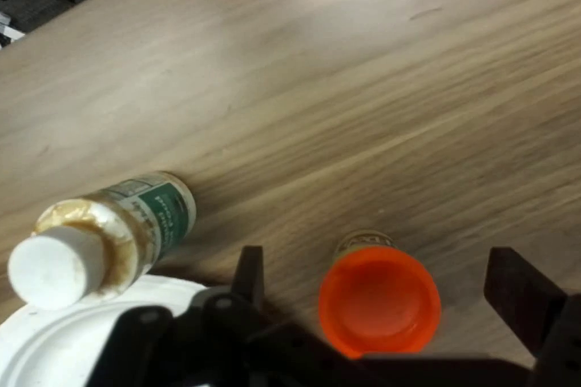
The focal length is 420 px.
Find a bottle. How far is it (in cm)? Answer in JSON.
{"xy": [104, 234], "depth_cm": 15.2}
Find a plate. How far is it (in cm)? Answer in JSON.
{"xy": [43, 348], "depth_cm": 24.2}
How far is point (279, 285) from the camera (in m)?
0.24
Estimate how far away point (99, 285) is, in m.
0.15
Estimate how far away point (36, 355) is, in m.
0.24
